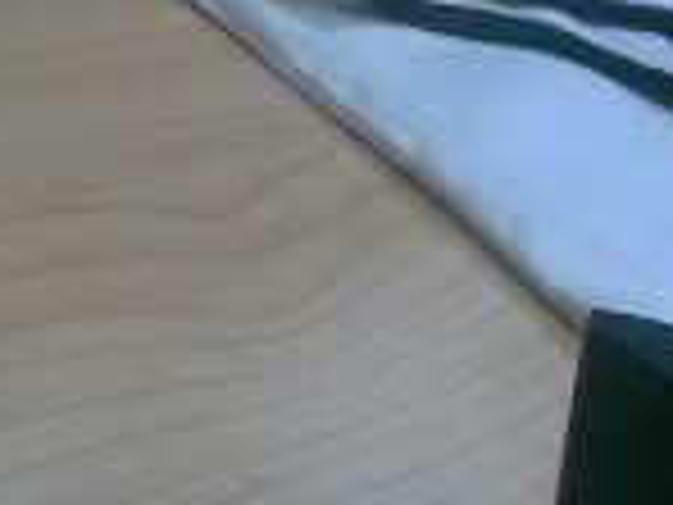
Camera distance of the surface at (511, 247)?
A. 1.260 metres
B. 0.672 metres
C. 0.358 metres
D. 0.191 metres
D. 0.191 metres
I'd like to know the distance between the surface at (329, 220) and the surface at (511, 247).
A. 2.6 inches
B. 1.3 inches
B. 1.3 inches
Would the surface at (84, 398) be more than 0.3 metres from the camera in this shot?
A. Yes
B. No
B. No
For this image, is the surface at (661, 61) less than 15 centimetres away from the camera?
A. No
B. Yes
A. No
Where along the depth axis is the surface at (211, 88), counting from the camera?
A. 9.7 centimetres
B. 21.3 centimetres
B. 21.3 centimetres
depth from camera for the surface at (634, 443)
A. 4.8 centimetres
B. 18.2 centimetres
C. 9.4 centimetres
C. 9.4 centimetres
